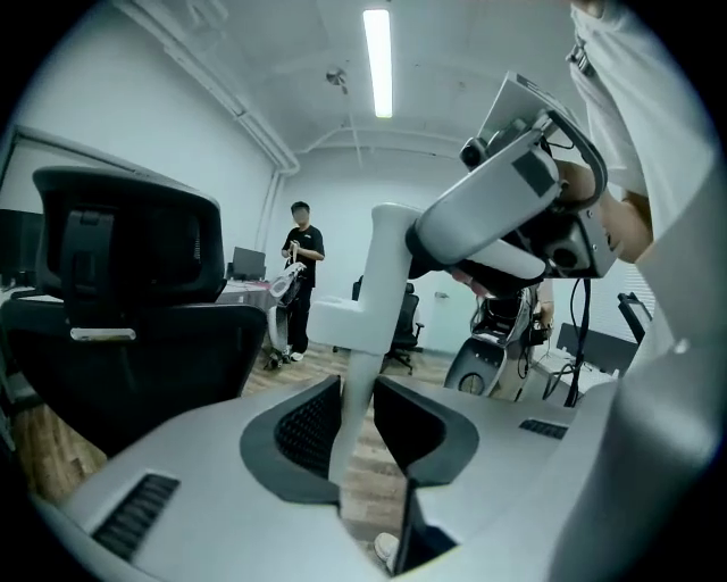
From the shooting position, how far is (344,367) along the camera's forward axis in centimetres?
195.8

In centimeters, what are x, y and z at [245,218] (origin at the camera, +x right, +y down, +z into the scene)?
(-170.4, -111.0, 221.5)

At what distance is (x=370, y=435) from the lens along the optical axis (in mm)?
1036

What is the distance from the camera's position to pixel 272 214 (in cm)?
270.2

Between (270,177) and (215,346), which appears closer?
(215,346)

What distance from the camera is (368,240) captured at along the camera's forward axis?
8.907ft

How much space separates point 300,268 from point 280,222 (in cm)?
188.8

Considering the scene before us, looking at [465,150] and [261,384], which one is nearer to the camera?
[465,150]

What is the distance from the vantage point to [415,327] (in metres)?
2.647

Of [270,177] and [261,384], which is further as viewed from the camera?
[270,177]

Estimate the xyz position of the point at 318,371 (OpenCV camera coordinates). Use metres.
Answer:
(-0.443, 0.873, 1.776)

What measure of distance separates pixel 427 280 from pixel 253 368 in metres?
2.615

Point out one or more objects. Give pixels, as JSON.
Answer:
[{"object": "black office chair", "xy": [113, 307]}, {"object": "thin shaft", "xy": [353, 402]}]

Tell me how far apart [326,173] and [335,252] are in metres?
1.523

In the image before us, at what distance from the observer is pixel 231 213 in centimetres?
192.4

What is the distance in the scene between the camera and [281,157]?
2.186m

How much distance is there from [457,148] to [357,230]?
232.0cm

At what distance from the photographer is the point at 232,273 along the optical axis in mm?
1998
